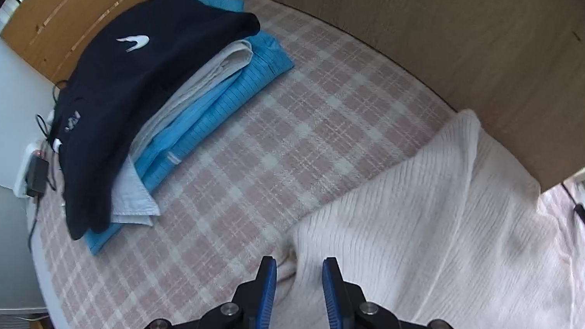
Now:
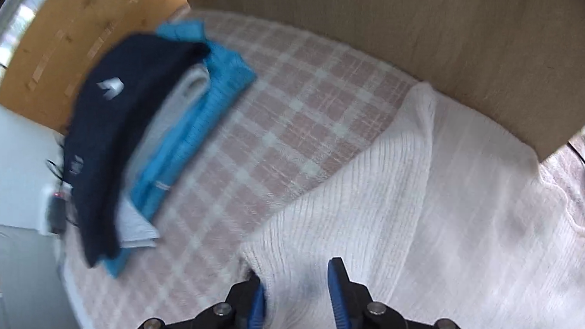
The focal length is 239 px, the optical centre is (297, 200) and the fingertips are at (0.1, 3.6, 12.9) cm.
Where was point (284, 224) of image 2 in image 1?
[329, 220]
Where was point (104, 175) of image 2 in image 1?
[113, 134]
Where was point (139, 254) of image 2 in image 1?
[130, 232]
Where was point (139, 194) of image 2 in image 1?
[147, 163]
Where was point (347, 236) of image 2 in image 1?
[386, 240]
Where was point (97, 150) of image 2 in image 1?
[108, 105]
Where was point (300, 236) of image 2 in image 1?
[340, 234]
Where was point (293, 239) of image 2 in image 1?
[334, 235]
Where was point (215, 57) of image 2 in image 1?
[255, 37]
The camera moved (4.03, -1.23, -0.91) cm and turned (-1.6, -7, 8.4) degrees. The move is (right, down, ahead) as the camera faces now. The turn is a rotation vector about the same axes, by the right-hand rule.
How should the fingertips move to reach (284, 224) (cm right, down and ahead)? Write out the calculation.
In image 1: (329, 220)
Lens distortion: small
Corrected for the turn = (329, 220) rotated by (1.6, 7, -8.4) degrees = (361, 207)
Parallax in x = 361 - 284 = 77 px
Pixels from centre = 361 - 297 = 64 px
Depth = (focal length * move right - pixels from centre * move ahead) / parallax = (239 * 4.03 - 64 * (-0.91)) / 77 = (963.17 - (-58.24)) / 77 = 1021.41 / 77 = 13.3 cm
Right of the camera = (x - centre x) * depth / focal length = (284 - 297) * 13.3 / 239 = -0.7 cm
Down from the camera = (y - centre y) * depth / focal length = (224 - 200) * 13.3 / 239 = 1.3 cm
From the fingertips = (right, down, depth) - fingertips = (-0.7, 1.3, 13.3) - (0.1, 3.6, 12.9) = (-0.8, -2.3, 0.4) cm
Would the fingertips close on that exact spot? no
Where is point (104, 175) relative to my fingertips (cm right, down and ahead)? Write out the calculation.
In image 1: (113, 134)
Lens distortion: too large to triangulate
Estimated depth ≈ 15.8 cm
Right of the camera ≈ -17.0 cm
Down from the camera ≈ -2.2 cm
From the fingertips = (right, down, depth) - fingertips = (-17.0, -2.2, 15.8) - (0.1, 3.6, 12.9) = (-17.1, -5.8, 2.9) cm
Would the fingertips close on that exact spot? no
